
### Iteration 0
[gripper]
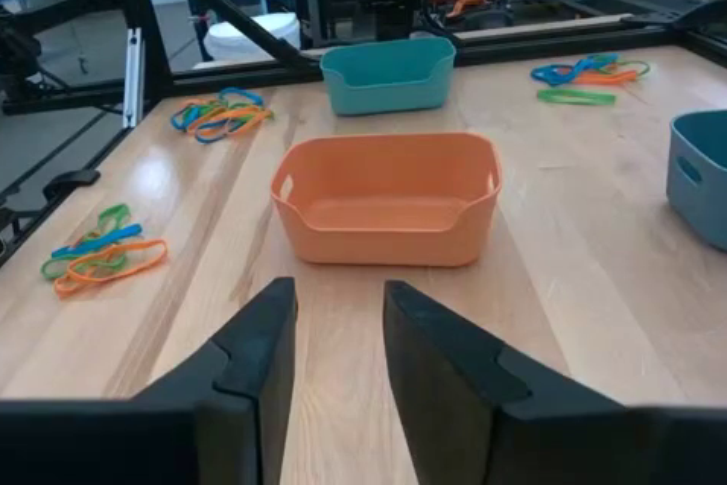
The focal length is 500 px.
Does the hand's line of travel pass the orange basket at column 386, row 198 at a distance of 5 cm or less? nope

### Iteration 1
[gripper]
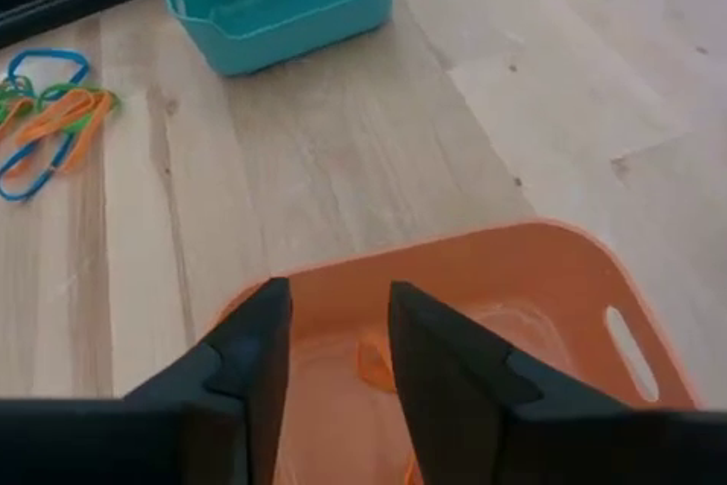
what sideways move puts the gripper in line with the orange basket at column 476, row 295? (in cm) 6.9 right

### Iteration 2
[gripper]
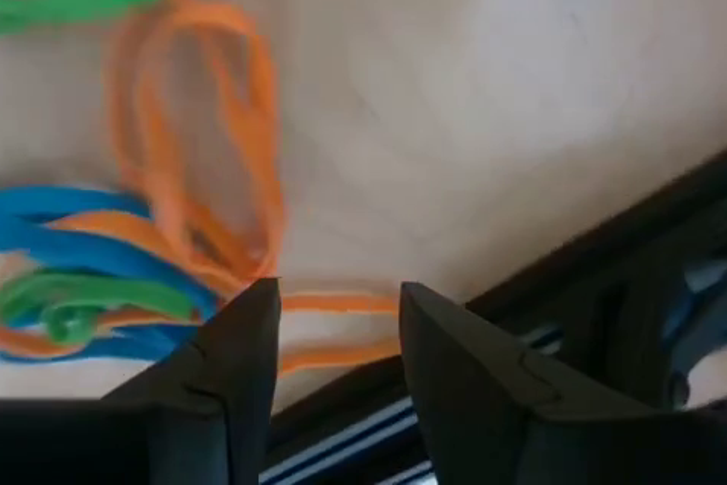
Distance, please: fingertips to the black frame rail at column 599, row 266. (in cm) 8.2

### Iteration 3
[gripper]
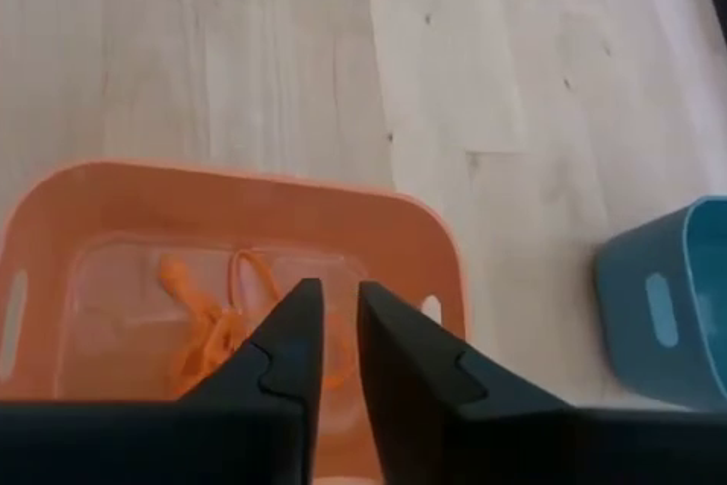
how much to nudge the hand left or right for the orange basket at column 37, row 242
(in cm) 9.5 left
